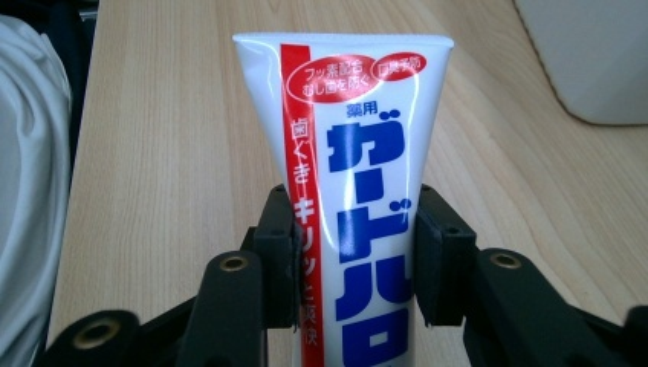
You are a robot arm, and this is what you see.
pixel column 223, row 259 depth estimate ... 2.7 inches
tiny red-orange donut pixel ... not in view
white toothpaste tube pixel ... column 352, row 175
